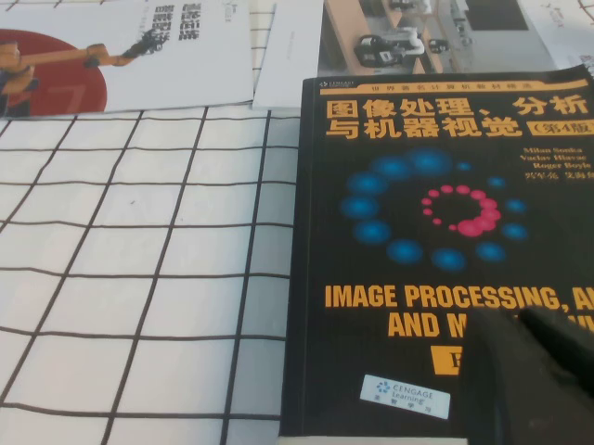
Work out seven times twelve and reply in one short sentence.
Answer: Seven times twelve is 84.
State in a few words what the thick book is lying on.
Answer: A checked cloth
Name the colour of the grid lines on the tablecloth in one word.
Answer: Black
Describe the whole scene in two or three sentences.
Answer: A thick textbook on image processing, with Chinese and English text on its cover, lies on a white cloth with a dark grid pattern. Printed papers or booklets lie along the top of the view, one showing an orange robot arm against a red circle. A blurry dark object, probably part of the gripper, covers the lower right corner.
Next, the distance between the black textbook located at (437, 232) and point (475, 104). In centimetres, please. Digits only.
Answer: 12.7
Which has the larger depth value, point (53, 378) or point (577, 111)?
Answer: point (577, 111)
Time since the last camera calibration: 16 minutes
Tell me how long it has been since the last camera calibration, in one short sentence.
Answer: It has been 16 minutes since the last camera calibration.
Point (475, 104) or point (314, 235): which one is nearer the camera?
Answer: point (314, 235)
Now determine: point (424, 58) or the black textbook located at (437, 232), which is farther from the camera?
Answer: point (424, 58)
